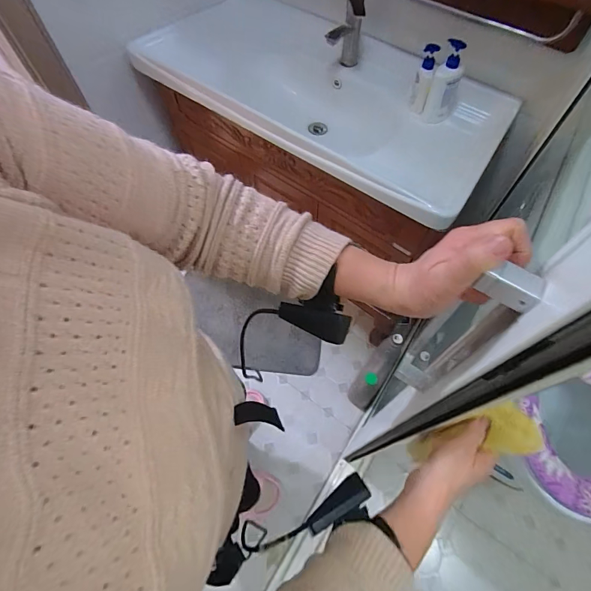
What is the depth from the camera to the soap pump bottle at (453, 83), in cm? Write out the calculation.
Opposite edges: (458, 39), (440, 119)
Physical size across the view: about 21.2 cm
Apparent size = sqrt((458 - 440)^2 + (119 - 39)^2) = 82 px
Focal length: about 350 px
Depth = focal length * physical size / apparent size = 350 * 21.2 / 82 = 90.5 cm
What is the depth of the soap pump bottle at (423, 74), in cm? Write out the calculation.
Opposite edges: (433, 43), (415, 112)
Physical size across the view: about 18.9 cm
Apparent size = sqrt((433 - 415)^2 + (112 - 43)^2) = 71 px
Depth = focal length * physical size / apparent size = 350 * 18.9 / 71 = 93.2 cm
